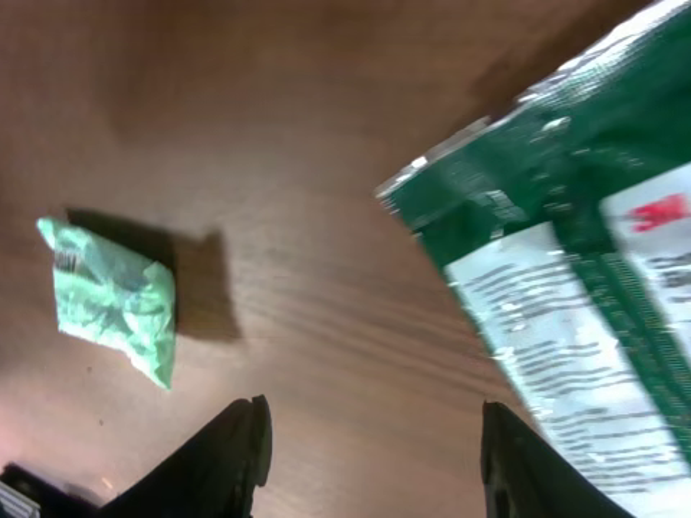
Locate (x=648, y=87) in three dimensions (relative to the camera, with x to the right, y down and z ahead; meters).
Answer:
(0.091, -0.051, 0.135)

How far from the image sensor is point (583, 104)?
5.72 inches

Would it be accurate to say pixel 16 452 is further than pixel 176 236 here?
Yes

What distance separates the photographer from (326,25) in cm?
18.8

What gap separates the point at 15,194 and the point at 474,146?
0.332m

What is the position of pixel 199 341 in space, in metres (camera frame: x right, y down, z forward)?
(-0.094, 0.054, 0.307)

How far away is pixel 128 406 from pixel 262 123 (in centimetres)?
28.2

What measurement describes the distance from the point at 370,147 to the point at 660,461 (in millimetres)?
170

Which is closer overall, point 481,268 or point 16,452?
point 481,268

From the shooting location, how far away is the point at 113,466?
17.50 inches

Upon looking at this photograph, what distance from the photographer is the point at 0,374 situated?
0.480 m

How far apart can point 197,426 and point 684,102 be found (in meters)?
0.345

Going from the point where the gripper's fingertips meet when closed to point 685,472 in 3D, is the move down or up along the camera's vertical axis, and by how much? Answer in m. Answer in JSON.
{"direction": "down", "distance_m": 0.047}

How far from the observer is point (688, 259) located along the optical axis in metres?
0.142

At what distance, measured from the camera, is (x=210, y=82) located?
225 millimetres

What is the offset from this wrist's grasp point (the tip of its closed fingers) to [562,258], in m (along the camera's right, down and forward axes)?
(0.075, -0.035, 0.072)

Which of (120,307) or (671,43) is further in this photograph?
(120,307)

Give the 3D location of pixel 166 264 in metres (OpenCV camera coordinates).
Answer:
(-0.110, 0.003, 0.292)

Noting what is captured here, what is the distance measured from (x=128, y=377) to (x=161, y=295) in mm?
132

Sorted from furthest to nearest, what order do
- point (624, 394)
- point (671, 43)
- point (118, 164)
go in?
point (118, 164) → point (624, 394) → point (671, 43)

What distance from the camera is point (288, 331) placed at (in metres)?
0.266

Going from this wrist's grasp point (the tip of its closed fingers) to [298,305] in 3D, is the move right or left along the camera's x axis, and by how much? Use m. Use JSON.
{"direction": "left", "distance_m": 0.029}

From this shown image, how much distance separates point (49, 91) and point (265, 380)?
0.707 ft

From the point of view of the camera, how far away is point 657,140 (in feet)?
0.450

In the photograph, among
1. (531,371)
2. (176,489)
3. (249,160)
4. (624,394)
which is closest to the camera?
(176,489)

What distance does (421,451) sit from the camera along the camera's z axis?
0.835ft

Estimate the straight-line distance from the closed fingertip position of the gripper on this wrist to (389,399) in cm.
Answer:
16.2
